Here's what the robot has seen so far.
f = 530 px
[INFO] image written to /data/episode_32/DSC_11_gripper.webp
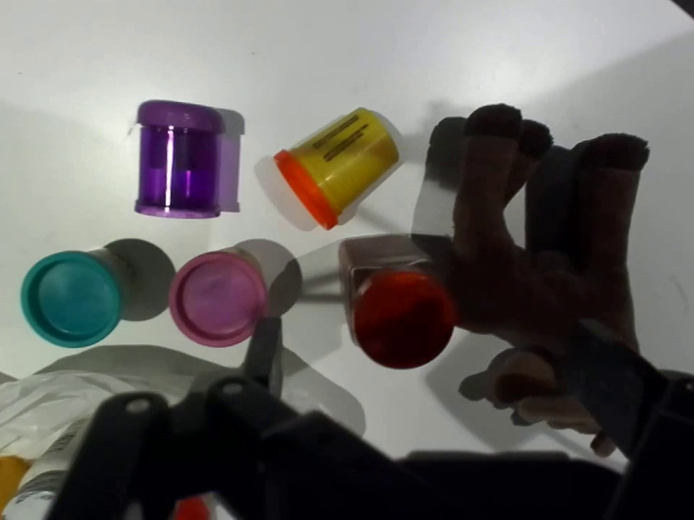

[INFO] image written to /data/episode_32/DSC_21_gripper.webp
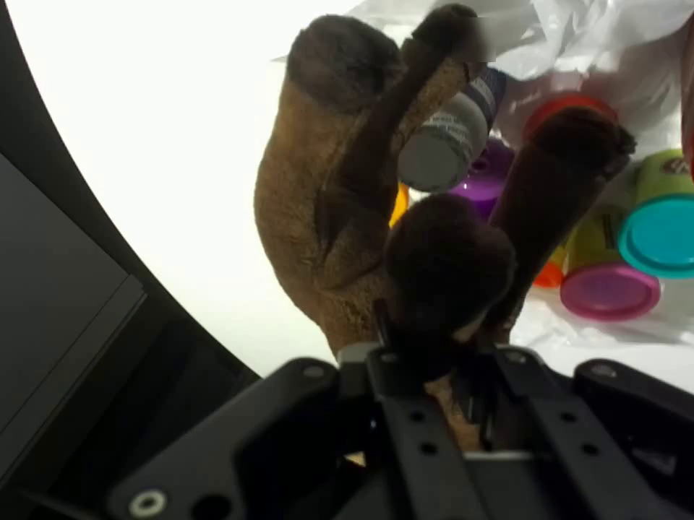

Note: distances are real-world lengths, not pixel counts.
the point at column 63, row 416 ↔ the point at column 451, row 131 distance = 217.1 cm.
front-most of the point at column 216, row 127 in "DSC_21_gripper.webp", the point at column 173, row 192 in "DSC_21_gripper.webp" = The point at column 216, row 127 in "DSC_21_gripper.webp".
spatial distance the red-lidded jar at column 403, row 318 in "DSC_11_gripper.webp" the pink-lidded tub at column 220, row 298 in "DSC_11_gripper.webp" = 10.4 cm.
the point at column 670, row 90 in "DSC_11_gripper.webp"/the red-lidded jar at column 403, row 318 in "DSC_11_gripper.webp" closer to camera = The red-lidded jar at column 403, row 318 in "DSC_11_gripper.webp".
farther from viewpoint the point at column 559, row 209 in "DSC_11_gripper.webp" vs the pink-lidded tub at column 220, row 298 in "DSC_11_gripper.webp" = The point at column 559, row 209 in "DSC_11_gripper.webp".
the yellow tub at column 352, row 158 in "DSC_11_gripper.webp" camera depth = 27.6 cm.
